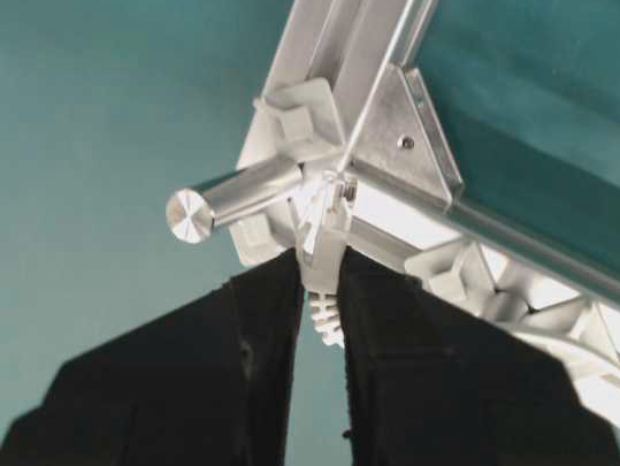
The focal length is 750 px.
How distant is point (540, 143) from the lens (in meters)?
0.206

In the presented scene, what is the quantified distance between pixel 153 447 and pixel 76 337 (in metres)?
0.234

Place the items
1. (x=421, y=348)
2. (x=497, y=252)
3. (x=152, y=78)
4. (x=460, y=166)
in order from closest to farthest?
(x=421, y=348) < (x=497, y=252) < (x=460, y=166) < (x=152, y=78)

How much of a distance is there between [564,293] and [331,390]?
0.309 feet

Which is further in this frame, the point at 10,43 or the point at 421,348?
the point at 10,43

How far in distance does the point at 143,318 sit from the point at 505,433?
22.0cm

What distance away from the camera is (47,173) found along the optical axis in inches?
11.06

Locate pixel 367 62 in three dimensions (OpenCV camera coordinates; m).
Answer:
(0.014, -0.043, 0.189)

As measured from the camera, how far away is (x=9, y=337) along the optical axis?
307mm

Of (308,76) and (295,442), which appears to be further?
(295,442)

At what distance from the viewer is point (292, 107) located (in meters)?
0.194

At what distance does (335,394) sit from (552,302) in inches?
3.55

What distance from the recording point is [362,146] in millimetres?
199

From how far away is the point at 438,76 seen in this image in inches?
8.41

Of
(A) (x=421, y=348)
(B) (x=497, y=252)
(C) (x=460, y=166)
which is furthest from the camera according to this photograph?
(C) (x=460, y=166)

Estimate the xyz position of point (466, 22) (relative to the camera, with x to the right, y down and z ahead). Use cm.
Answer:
(4.3, -5.8, 20.7)

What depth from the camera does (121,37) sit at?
25.5cm

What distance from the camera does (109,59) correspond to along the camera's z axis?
0.259 meters

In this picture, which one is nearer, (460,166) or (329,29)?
(329,29)

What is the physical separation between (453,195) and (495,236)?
0.051 ft

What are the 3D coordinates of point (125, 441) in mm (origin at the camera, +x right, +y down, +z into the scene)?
(-17, 20, 71)

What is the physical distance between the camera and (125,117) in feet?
0.858

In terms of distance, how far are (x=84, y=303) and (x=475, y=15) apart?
17.7 centimetres
